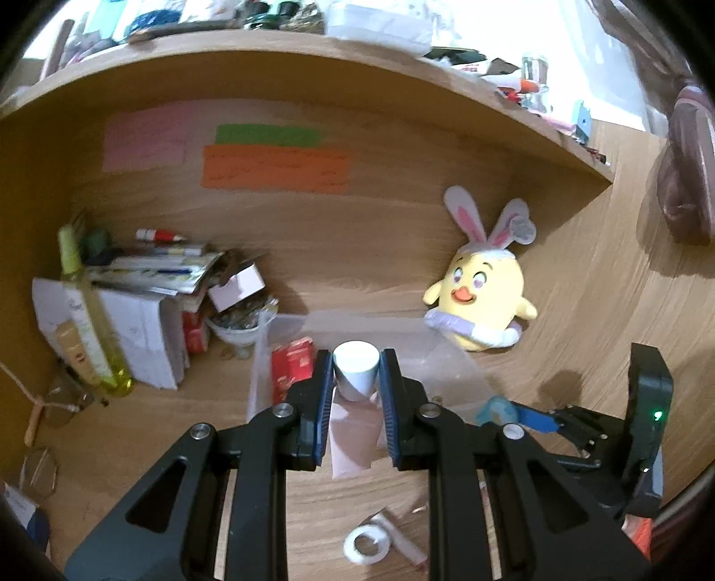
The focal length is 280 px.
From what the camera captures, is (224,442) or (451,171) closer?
(224,442)

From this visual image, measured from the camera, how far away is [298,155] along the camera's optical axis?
0.34m

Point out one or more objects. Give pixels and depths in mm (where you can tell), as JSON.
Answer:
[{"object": "white cylinder-shaped roll", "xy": [356, 368], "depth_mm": 112}, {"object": "white tape ring", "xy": [371, 543]}, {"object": "teal roll", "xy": [494, 411], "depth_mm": 201}, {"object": "clear plastic bin", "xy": [262, 357]}, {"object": "yellow-green bottle", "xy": [90, 326]}]

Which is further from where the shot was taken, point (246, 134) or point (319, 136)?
point (319, 136)

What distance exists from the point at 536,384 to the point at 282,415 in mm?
475

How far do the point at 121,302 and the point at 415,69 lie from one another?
1.099ft

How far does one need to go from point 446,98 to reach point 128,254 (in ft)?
1.34

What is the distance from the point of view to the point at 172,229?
0.33m

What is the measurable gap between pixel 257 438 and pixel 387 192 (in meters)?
0.40

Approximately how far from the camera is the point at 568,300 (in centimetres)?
34.0

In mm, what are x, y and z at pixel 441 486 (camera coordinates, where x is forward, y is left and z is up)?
(47, -19, -44)

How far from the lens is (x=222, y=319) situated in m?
0.33

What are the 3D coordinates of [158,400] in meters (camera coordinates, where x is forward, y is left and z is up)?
(0.253, 0.245, -0.138)

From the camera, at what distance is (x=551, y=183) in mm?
353

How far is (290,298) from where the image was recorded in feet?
1.47

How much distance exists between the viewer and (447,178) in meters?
0.42

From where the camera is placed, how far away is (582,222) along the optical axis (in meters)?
0.31
